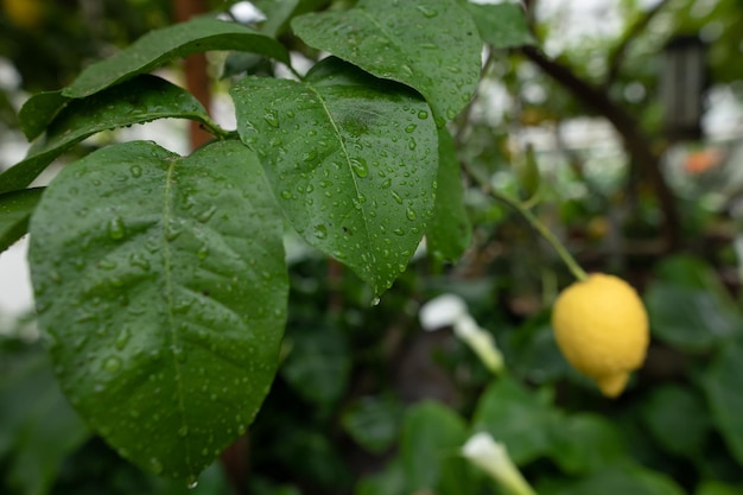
**Question:** What does the green leaf at (163, 296) measure across?
**Answer:** 9.4 centimetres.

**Question:** What's the z-distance of the green leaf at (163, 296) from the camera?
**Answer:** 27.4 centimetres.

